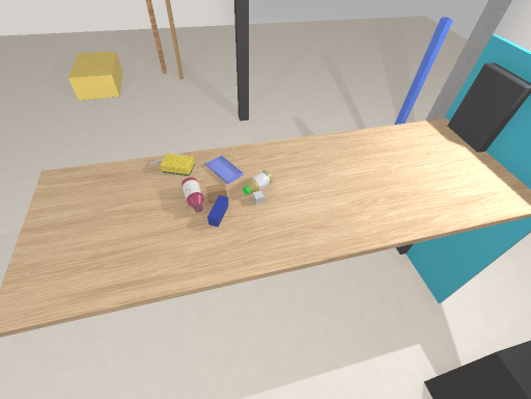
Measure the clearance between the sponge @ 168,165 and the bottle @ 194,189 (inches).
2.7
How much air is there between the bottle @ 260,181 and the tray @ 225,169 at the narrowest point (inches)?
2.4
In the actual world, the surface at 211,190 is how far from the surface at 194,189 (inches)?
2.2
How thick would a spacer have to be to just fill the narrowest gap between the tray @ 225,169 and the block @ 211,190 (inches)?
2.0
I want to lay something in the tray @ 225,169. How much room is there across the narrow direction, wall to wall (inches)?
2.9
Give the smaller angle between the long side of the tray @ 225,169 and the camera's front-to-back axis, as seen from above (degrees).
46
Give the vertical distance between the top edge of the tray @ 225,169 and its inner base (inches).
0.6
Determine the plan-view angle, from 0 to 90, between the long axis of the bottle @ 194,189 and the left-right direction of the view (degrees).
67
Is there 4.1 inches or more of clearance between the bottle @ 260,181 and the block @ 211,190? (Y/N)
N
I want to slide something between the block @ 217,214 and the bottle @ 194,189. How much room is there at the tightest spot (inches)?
1.3
